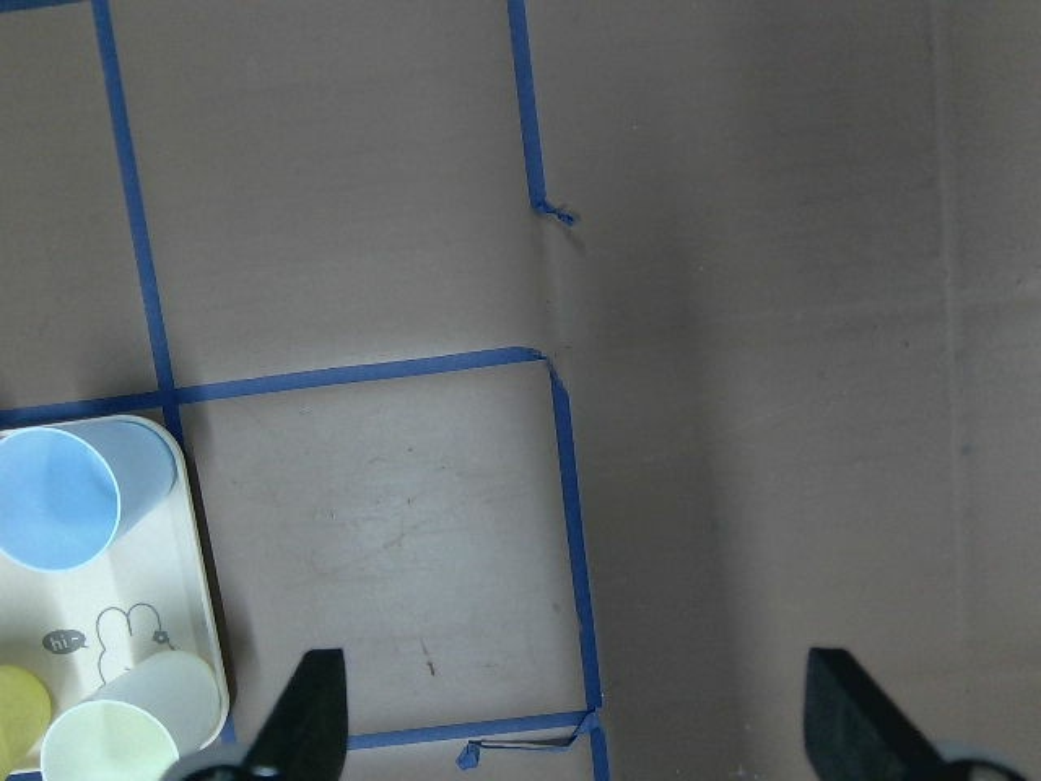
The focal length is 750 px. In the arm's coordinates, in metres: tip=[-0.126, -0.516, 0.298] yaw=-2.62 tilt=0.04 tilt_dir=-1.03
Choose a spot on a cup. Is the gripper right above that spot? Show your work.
Cup: at (82, 480)
Where the gripper would land: (549, 447)
Error right in the picture ≈ -0.286 m
Error up in the picture ≈ -0.013 m
Picture right, in the arm's axes = (cos(yaw), sin(yaw)) = (cos(-2.62), sin(-2.62)) = (-0.867, -0.498)
Picture up, in the arm's axes = (-sin(yaw), cos(yaw)) = (0.498, -0.867)
Move = error right · picture right + error up · picture up = -0.286 · (-0.867, -0.498) + (-0.013) · (0.498, -0.867) = (0.241, 0.154) m
Target = tip + move = (-0.126, -0.516) + (0.241, 0.154) = (0.115, -0.362) m
Length of the move = √(0.241² + 0.154²) = 0.286 m
Lined up (within 0.02 m)? 0.286 ≥ 0.02, so no
